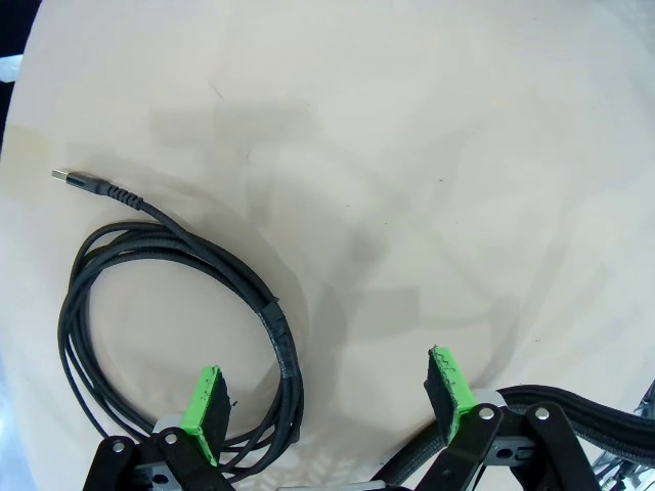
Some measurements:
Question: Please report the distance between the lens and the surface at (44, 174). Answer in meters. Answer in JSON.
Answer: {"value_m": 0.156}

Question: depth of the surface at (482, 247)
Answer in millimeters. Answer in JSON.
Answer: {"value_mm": 196}

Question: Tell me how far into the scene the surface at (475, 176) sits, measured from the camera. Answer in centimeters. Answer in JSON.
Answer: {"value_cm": 18.1}

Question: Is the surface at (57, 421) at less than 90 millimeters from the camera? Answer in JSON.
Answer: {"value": false}

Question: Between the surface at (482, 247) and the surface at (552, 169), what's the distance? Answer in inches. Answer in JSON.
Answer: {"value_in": 2.5}

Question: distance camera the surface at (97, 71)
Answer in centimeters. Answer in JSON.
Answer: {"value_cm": 14.1}

